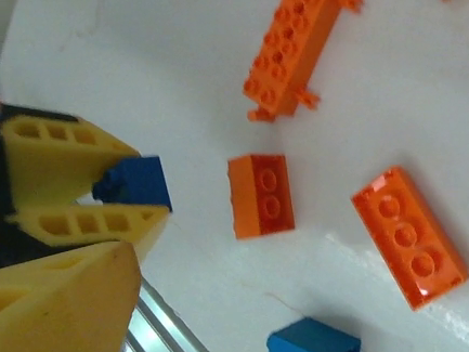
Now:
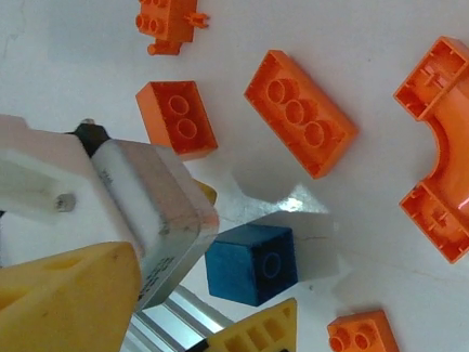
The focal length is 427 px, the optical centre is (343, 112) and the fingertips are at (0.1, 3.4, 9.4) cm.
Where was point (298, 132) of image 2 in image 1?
[404, 255]
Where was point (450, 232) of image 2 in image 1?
out of view
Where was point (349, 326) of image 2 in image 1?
out of view
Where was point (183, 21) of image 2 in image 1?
[291, 95]
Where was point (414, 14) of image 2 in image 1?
out of view
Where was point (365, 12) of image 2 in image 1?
out of view
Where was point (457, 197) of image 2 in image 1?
out of view
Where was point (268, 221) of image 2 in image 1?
[335, 324]
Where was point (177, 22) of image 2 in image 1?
[286, 95]
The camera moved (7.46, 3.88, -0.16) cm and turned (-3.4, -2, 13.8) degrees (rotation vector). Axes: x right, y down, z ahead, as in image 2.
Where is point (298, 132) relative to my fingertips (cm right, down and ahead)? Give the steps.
Same point in image 1: (404, 255)
Lens distortion: small
With the camera's turn undone = (404, 255) rotated by (3.4, 2, -13.8) degrees = (447, 208)
Disparity in x = 447 − 298 = 149 px
Pixels from centre = 447 − 343 = 104 px
Depth = (focal length × move right − pixels from centre × move ahead) ÷ disparity = (427 × 7.46 − 104 × (-0.16)) ÷ 149 = (3185.42 − (-16.64)) ÷ 149 = 3202.06 ÷ 149 = 21.5 cm
Right of the camera = (x − centre x) × depth ÷ focal length = (298 − 343) × 21.5 ÷ 427 = -2.3 cm
Down from the camera = (y − centre y) × depth ÷ focal length = (132 − 112) × 21.5 ÷ 427 = 1.0 cm
From the fingertips = (right, down, depth) − fingertips = (-2.3, 1.0, 21.5) − (0.1, 3.4, 9.4) = (-2.4, -2.4, 12.1) cm
Is that point where the fingertips would close? no
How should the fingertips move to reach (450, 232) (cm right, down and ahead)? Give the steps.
Same point in image 1: out of view, so can't triangulate
Depth ≈ 17.0 cm
Right of the camera = (x − centre x) × depth ÷ focal length = (450 − 343) × 17.0 ÷ 427 = 4.3 cm
Down from the camera = (y − centre y) × depth ÷ focal length = (232 − 112) × 17.0 ÷ 427 = 4.8 cm
From the fingertips = (right, down, depth) − fingertips = (4.3, 4.8, 17.0) − (0.1, 3.4, 9.4) = (4.2, 1.4, 7.6) cm
Is that point where the fingertips would close? no
